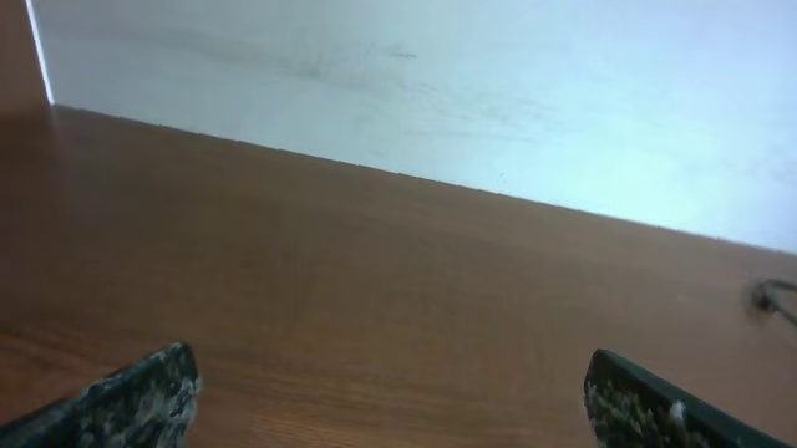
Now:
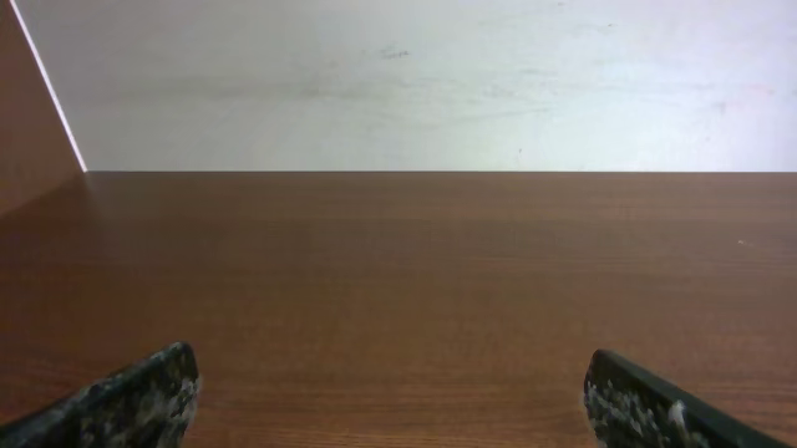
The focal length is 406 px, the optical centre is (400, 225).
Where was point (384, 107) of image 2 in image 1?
[380, 105]
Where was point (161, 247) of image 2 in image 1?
[126, 200]
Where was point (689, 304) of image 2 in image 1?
[631, 348]
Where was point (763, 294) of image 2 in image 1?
[696, 349]
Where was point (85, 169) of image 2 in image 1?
[52, 101]
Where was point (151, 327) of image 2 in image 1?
[105, 283]
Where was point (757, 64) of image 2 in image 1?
[726, 139]
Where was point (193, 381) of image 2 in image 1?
on the gripper
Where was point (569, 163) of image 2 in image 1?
[545, 195]
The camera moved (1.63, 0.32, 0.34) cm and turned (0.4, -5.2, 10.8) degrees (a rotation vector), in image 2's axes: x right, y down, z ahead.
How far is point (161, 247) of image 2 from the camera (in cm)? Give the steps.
In image 1: (126, 200)
Lens distortion: small
Without the rotation = (126, 200) rotated by (-0.4, 5.2, -10.8) degrees = (177, 250)
Shift in x = 177 - 161 = 16 px
Pixels from centre = 177 - 400 = -223 px
Depth = (focal length * move right - pixels from centre * move ahead) / shift = (406 * 1.63 - (-223) * 0.34) / 16 = (661.78 - (-75.82)) / 16 = 737.6 / 16 = 46.1 cm
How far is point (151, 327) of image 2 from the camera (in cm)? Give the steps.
In image 1: (105, 283)
Lens distortion: small
Without the rotation = (105, 283) rotated by (-0.4, 5.2, -10.8) degrees = (172, 330)
Shift in x = 172 - 151 = 21 px
Pixels from centre = 172 - 400 = -228 px
Depth = (focal length * move right - pixels from centre * move ahead) / shift = (406 * 1.63 - (-228) * 0.34) / 21 = (661.78 - (-77.52)) / 21 = 739.3 / 21 = 35.2 cm
